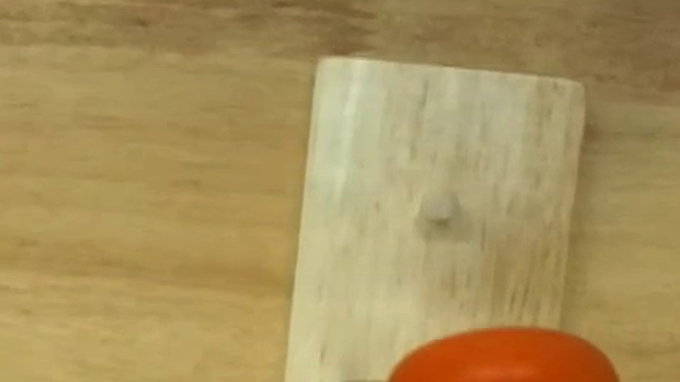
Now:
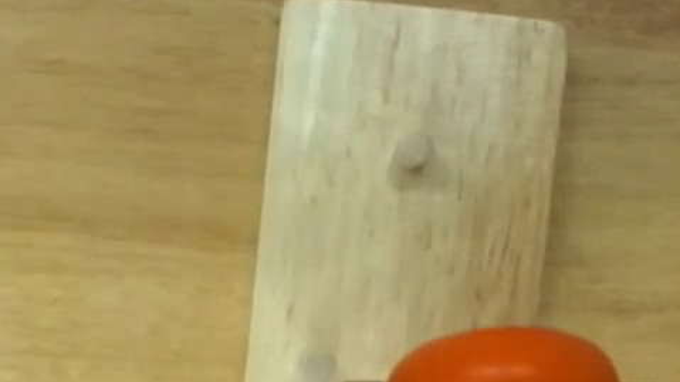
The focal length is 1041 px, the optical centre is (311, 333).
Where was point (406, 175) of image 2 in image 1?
[432, 227]
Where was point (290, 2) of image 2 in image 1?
[323, 63]
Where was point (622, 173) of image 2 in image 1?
[641, 222]
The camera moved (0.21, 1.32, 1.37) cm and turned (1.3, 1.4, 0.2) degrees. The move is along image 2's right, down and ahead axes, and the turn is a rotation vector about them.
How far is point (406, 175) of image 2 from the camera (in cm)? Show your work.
In image 1: (432, 227)
Lens distortion: small
With the camera's turn undone = (432, 227) rotated by (-1.3, -1.4, -0.2) degrees = (406, 251)
Parallax in y = 251 − 175 = 76 px
Pixels from centre = 251 − 333 = -82 px
Depth = (focal length × move down − pixels from centre × move ahead) / parallax = (1041 × 1.32 − (-82) × 1.37) / 76 = (1374.12 − (-112.34)) / 76 = 1486.46 / 76 = 19.6 cm
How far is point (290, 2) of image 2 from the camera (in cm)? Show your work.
In image 1: (323, 63)
Lens distortion: small
With the camera's turn undone = (323, 63) rotated by (-1.3, -1.4, -0.2) degrees = (297, 88)
Parallax in y = 88 − 2 = 86 px
Pixels from centre = 88 − 333 = -245 px
Depth = (focal length × move down − pixels from centre × move ahead) / parallax = (1041 × 1.32 − (-245) × 1.37) / 86 = (1374.12 − (-335.65)) / 86 = 1709.77 / 86 = 19.9 cm
